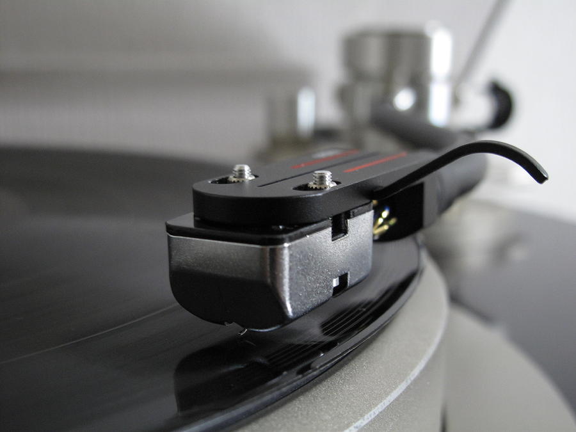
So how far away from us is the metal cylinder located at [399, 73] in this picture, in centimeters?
35.7 centimeters
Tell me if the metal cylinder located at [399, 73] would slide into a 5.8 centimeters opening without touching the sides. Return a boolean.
true
